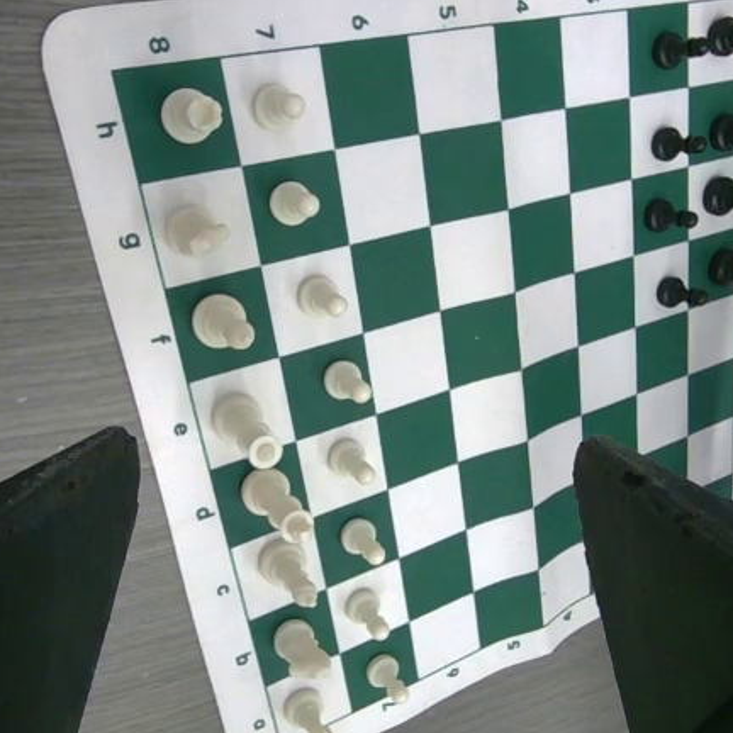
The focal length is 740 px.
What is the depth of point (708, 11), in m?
0.337
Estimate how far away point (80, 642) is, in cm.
11.8
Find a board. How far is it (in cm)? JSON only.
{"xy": [489, 94], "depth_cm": 29.8}
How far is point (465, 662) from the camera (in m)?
0.376
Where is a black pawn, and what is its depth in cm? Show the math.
Location: (669, 141)
Opposite edges: (652, 144), (706, 144)
Apparent size = 706 - 652 = 54 px
True size: about 2.4 cm
Depth = focal length * true size / apparent size = 740 * 2.4 / 54 = 32.9 cm
